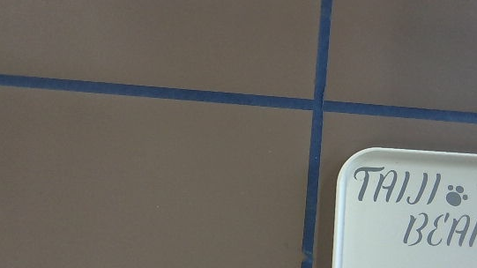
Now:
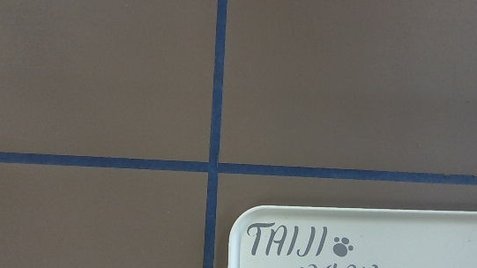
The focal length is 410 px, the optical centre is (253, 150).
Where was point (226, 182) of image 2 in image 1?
[331, 122]
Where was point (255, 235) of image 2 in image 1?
[362, 180]
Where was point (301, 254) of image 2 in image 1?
[411, 201]
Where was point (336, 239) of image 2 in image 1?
[450, 187]
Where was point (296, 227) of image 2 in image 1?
[407, 172]
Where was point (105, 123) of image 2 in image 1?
[203, 54]
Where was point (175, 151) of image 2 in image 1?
[278, 86]
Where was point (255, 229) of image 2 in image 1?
[362, 173]
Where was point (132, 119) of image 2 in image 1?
[232, 50]
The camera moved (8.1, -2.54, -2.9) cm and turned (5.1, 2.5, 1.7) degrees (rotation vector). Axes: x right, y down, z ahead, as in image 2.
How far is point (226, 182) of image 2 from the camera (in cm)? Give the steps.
In image 1: (331, 122)
Lens distortion: small
With the camera's turn undone = (331, 122) rotated by (-5.1, -2.5, -1.7) degrees = (312, 157)
Disparity in x = 312 - 226 = 86 px
Pixels from centre = 312 - 253 = 59 px
Depth = (focal length × move right - pixels from centre × move ahead) / disparity = (410 × 8.1 - 59 × (-2.9)) / 86 = (3321 - (-171.1)) / 86 = 3492.1 / 86 = 40.6 cm
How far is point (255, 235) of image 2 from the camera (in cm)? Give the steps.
In image 1: (362, 180)
Lens distortion: small
With the camera's turn undone = (362, 180) rotated by (-5.1, -2.5, -1.7) degrees = (345, 214)
Disparity in x = 345 - 255 = 90 px
Pixels from centre = 345 - 253 = 92 px
Depth = (focal length × move right - pixels from centre × move ahead) / disparity = (410 × 8.1 - 92 × (-2.9)) / 90 = (3321 - (-266.8)) / 90 = 3587.8 / 90 = 39.9 cm
